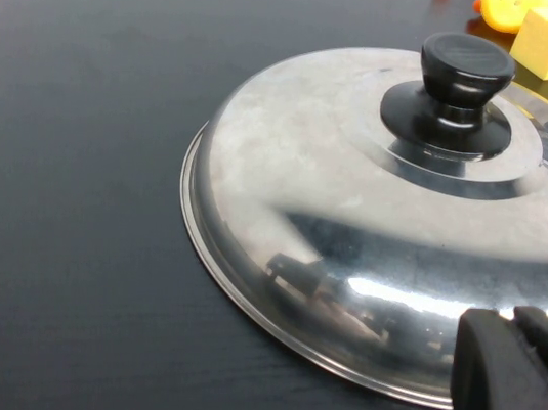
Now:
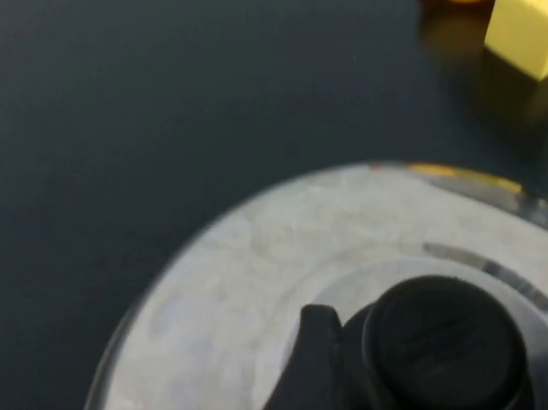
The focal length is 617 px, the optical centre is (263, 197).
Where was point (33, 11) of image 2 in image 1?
out of view
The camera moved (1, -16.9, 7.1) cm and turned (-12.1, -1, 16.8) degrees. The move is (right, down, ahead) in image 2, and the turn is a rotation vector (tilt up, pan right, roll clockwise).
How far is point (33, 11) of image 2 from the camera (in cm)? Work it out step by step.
Match in image 1: out of view, so can't triangulate
Estimated depth ≈ 32.9 cm
